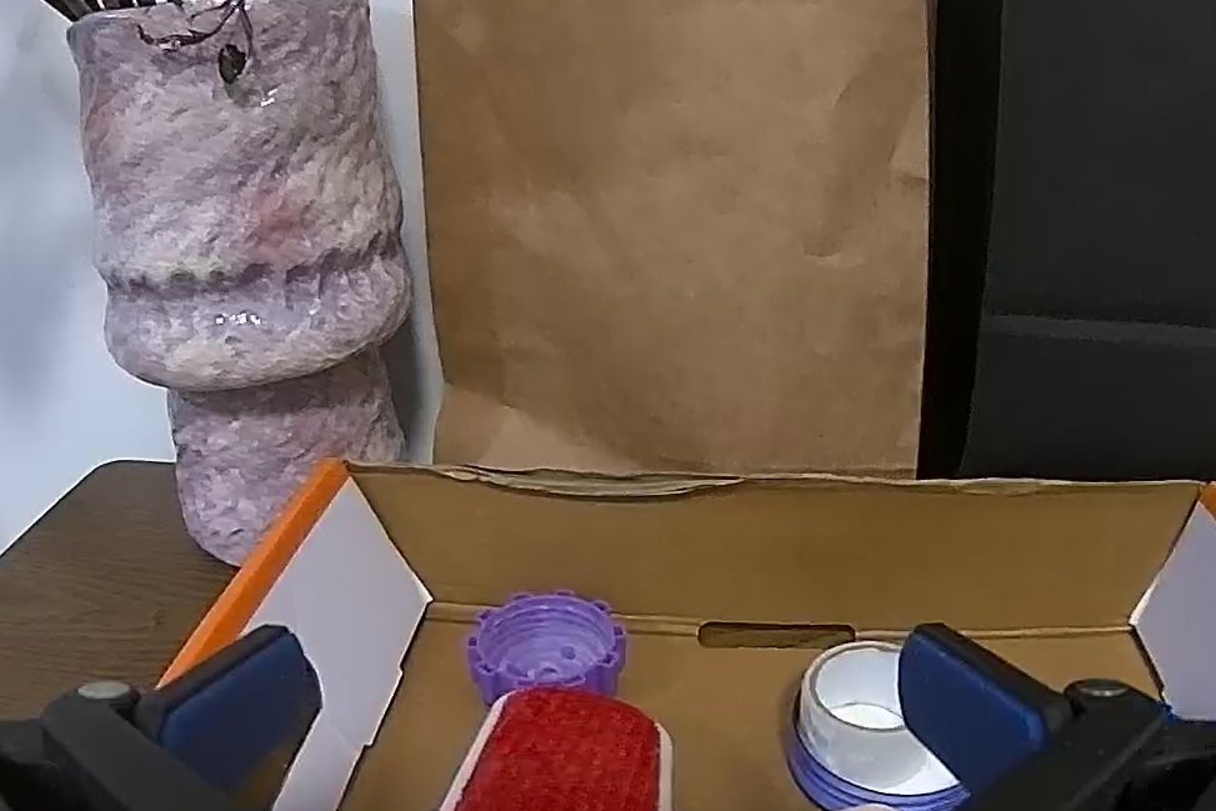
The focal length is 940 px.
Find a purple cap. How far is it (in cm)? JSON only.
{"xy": [544, 647], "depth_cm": 30.4}
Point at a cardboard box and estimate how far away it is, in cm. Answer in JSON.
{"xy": [769, 499], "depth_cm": 31.6}
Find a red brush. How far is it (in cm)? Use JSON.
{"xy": [553, 787], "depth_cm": 20.8}
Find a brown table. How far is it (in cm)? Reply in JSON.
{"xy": [34, 570], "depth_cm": 37.8}
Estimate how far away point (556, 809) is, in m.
0.199
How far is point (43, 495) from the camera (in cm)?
53.7
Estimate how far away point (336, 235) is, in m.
0.331
